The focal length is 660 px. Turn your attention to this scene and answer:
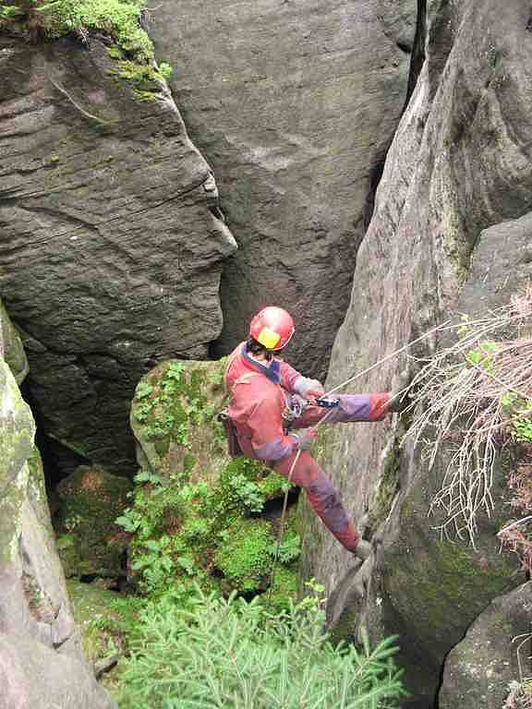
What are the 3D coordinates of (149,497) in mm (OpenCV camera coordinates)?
(-1453, 1774, 8234)

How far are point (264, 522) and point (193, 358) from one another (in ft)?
9.46

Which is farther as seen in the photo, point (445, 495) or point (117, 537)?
point (117, 537)

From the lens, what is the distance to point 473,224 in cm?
416

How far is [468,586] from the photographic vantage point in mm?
3350

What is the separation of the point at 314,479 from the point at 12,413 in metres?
3.06

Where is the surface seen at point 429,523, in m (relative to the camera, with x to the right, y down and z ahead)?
(0.86, 0.89, 3.48)

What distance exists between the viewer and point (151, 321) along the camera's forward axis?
9.16m

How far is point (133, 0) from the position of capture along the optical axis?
26.2 ft

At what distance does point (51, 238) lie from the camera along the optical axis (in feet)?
27.2

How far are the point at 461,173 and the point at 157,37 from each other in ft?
19.4

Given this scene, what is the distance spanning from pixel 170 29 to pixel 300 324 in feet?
14.6

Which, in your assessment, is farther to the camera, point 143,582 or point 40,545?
point 143,582

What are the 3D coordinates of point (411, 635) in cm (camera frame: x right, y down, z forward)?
(83, 160, 376)

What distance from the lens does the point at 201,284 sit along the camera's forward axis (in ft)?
30.0

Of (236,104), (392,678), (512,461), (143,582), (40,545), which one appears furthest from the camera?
(236,104)

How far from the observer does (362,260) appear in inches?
318

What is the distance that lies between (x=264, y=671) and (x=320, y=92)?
774 cm

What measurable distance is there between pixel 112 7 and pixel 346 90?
3.32m

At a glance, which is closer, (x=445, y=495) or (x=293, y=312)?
(x=445, y=495)

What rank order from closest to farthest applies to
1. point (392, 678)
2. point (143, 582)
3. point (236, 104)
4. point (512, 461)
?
point (512, 461), point (392, 678), point (143, 582), point (236, 104)

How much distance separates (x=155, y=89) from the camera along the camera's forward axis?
25.6 feet

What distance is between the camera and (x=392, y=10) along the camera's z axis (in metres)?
8.75
